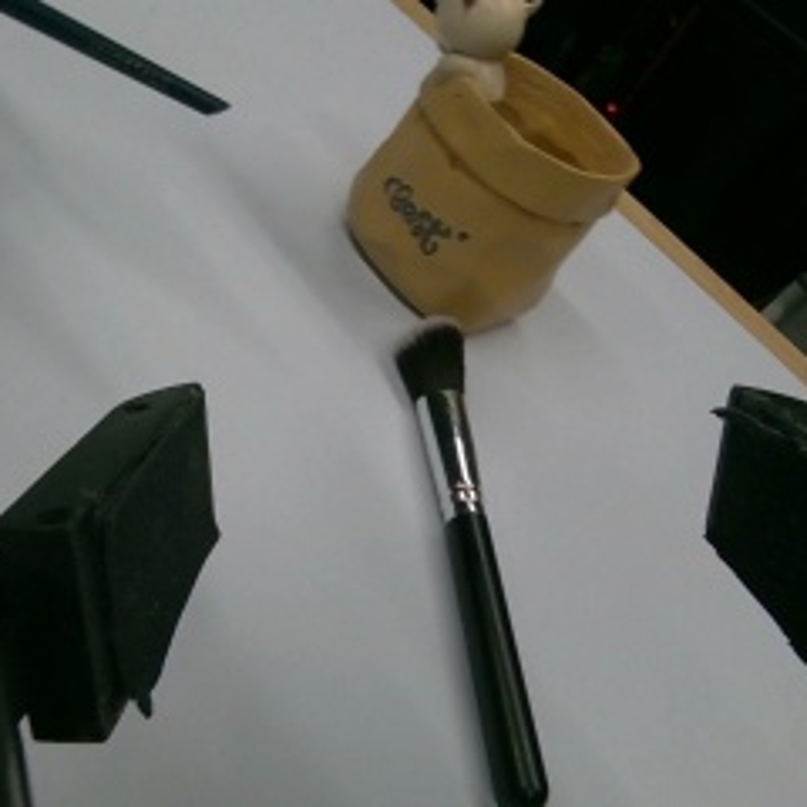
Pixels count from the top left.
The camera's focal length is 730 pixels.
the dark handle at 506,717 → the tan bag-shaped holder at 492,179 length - 0.155 metres
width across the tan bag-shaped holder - 0.099 metres
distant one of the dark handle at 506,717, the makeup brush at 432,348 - The makeup brush
